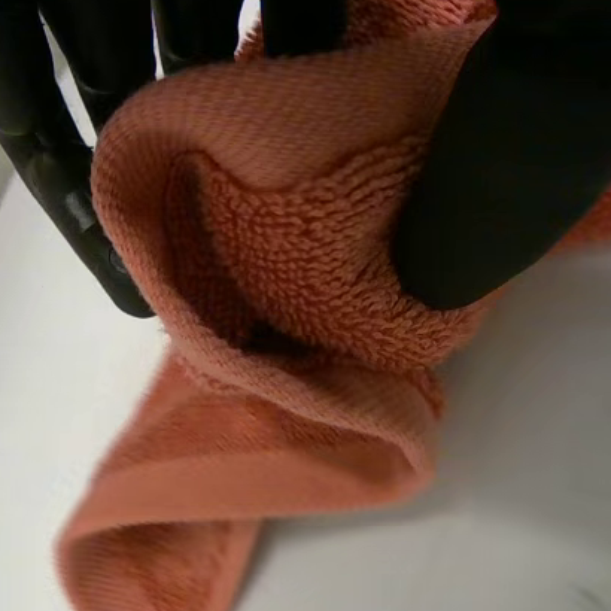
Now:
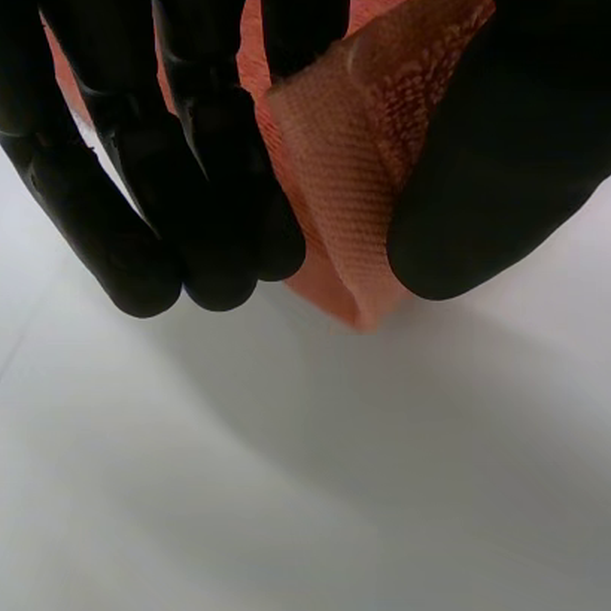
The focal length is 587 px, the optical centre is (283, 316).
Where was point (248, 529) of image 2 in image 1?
out of view
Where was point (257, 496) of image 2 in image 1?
out of view
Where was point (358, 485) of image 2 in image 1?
out of view
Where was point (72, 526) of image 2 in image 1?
out of view
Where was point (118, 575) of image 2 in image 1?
out of view
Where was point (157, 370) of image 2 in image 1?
out of view
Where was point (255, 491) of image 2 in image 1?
out of view
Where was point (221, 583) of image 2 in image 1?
out of view
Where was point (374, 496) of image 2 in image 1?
out of view
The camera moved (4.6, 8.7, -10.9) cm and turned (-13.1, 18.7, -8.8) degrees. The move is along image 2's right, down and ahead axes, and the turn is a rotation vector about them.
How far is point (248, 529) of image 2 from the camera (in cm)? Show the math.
Match in image 1: out of view, so can't triangulate
Estimated depth ≈ 18.3 cm
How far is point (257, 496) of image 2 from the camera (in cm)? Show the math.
Match in image 1: out of view, so can't triangulate
Estimated depth ≈ 18.4 cm
